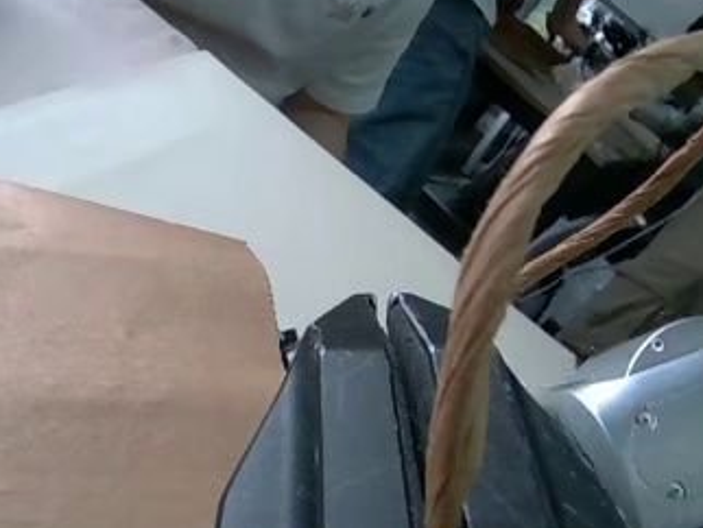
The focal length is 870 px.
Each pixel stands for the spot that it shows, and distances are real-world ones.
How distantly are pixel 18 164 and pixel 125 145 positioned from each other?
9.0 cm

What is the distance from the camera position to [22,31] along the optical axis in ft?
1.660

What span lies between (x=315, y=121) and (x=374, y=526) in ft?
3.152

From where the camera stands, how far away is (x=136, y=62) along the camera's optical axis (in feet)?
1.908

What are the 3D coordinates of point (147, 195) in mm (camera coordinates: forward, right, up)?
(465, -112, 37)

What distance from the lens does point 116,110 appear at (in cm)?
51.2

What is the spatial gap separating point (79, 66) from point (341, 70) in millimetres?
494

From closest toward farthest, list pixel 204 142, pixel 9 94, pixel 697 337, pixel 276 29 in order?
pixel 697 337 < pixel 9 94 < pixel 204 142 < pixel 276 29

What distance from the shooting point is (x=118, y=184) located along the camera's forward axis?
0.453 metres

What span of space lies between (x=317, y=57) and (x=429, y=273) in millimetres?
390

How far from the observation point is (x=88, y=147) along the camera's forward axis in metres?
0.460

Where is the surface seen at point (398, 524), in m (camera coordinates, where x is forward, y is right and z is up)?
(0.061, 0.003, -0.019)

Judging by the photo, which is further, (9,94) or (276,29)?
(276,29)

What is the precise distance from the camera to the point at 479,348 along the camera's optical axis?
0.065 meters

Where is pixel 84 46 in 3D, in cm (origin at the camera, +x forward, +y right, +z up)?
(54.5, -17.2, 13.9)

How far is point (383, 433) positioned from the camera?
0.226 ft

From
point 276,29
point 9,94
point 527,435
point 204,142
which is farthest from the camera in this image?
point 276,29

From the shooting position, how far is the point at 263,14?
2.833 ft

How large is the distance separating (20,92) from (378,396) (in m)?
0.435

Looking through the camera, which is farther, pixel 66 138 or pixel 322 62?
pixel 322 62

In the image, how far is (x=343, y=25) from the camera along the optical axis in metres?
0.917
